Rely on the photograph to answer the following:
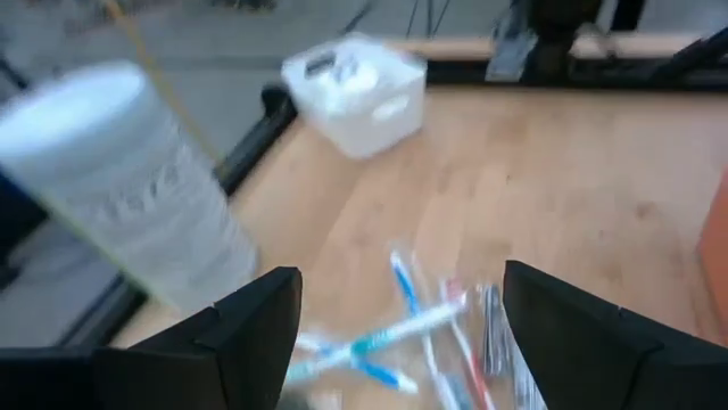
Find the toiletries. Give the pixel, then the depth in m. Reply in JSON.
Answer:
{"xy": [421, 331], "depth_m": 0.294}

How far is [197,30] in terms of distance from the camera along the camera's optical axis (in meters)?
3.77

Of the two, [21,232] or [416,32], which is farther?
[416,32]

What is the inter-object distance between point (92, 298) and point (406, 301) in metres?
1.75

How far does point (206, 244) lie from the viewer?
0.31 m

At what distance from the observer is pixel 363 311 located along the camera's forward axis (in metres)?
0.34

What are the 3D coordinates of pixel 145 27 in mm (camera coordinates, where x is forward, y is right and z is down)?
(4107, -2498, -2033)

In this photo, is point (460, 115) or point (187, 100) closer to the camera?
point (460, 115)

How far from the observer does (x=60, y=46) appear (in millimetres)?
4158

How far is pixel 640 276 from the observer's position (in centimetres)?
31.3

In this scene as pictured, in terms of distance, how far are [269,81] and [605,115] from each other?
2.57 metres

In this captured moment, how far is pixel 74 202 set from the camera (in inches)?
9.41

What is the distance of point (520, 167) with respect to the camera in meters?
0.43

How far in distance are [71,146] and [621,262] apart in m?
0.43

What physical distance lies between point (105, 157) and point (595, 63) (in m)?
0.59

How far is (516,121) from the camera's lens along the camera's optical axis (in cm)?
49.1

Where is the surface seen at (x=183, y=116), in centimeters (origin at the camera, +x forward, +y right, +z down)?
(253.4, -126.7, -63.5)

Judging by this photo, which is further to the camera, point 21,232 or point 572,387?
point 21,232
